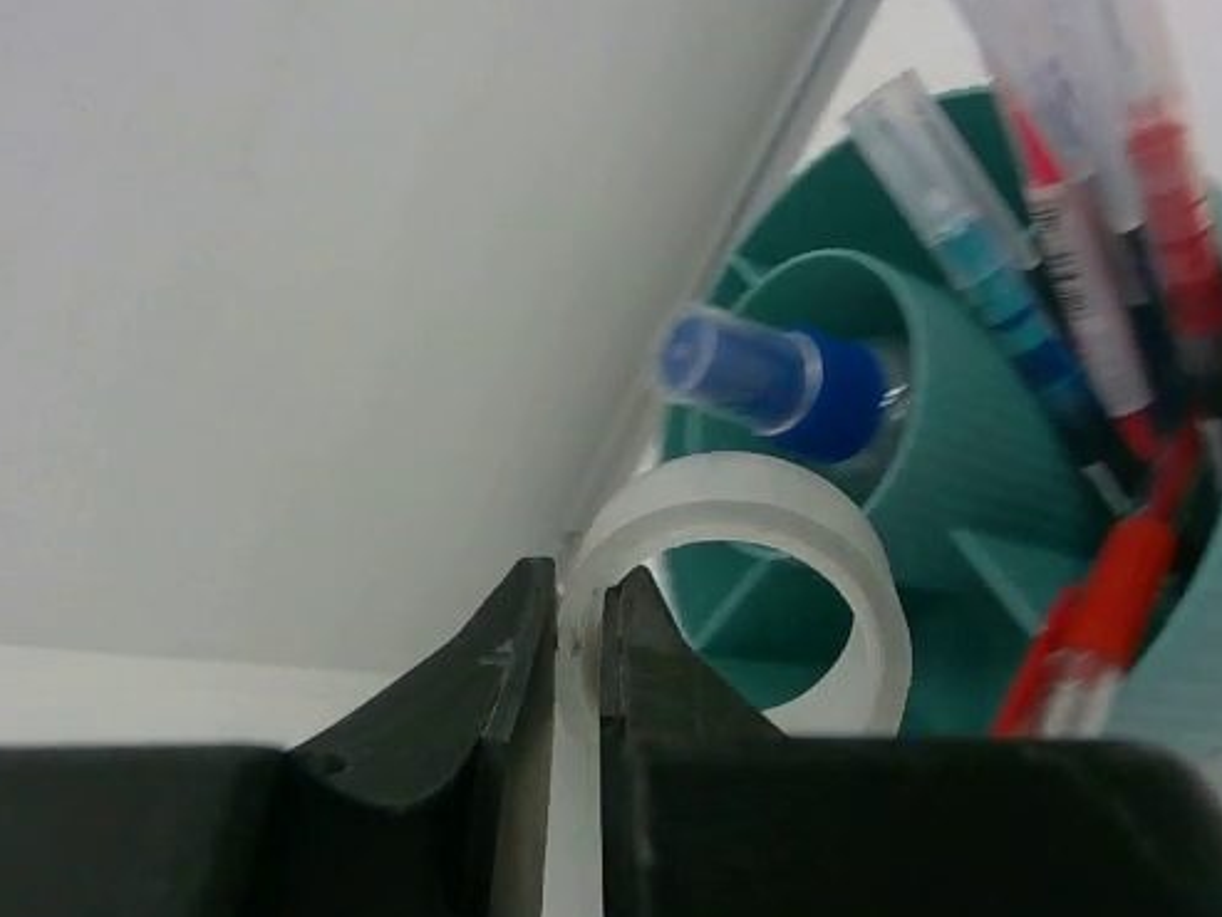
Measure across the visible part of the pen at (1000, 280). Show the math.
Physical size ~ 9.1 cm
Edges: (874, 92), (1137, 482)
Size in the image = sqrt((1137 - 874)**2 + (482 - 92)**2) = 470 px
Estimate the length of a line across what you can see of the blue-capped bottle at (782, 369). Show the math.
Physical size ~ 4.6 cm
Edges: (680, 314), (900, 434)
Size in the image = sqrt((900 - 680)**2 + (434 - 314)**2) = 251 px
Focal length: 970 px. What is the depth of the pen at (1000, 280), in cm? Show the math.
Distance from the camera = focal length * physical size / size in the image = 970 * 9.1 / 470 = 18.8 cm
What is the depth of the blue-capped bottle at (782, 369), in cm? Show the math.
Distance from the camera = focal length * physical size / size in the image = 970 * 4.6 / 251 = 17.8 cm
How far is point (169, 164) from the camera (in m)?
0.368
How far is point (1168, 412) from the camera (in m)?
0.179
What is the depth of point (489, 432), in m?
0.484
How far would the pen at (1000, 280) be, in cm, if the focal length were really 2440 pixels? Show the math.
Distance from the camera = focal length * physical size / size in the image = 2440 * 9.1 / 470 = 47.2 cm
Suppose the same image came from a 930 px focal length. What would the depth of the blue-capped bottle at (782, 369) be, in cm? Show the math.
Distance from the camera = focal length * physical size / size in the image = 930 * 4.6 / 251 = 17.0 cm
